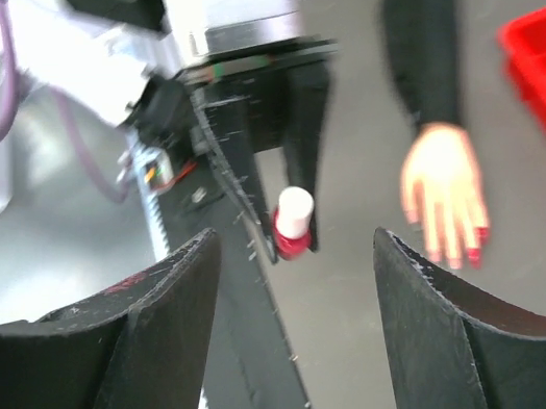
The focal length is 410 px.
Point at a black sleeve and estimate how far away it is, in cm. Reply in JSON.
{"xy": [418, 5], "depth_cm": 57.1}
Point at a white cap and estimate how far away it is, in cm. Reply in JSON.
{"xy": [295, 201], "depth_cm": 19.5}
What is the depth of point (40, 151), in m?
0.659
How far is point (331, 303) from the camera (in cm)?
49.0
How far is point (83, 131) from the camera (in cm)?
65.7
